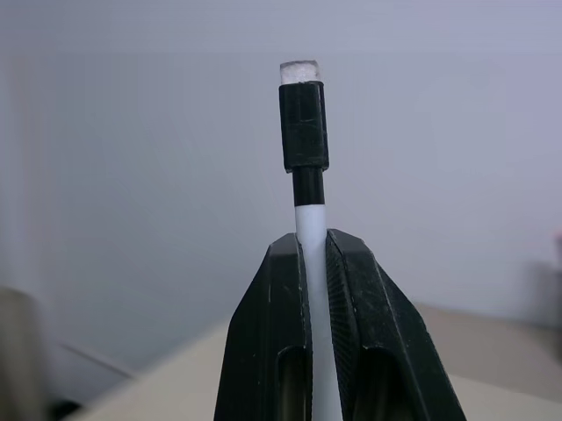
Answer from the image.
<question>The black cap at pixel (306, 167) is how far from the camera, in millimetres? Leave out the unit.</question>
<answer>98</answer>
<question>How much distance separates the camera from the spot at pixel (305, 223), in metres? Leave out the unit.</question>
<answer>0.096</answer>
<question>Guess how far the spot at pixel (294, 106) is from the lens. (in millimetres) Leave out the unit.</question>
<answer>99</answer>
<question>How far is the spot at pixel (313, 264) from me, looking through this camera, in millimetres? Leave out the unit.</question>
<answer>93</answer>
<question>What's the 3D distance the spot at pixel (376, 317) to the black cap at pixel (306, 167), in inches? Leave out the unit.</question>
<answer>1.9</answer>
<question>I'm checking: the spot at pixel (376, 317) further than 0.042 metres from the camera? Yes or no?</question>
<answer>yes</answer>
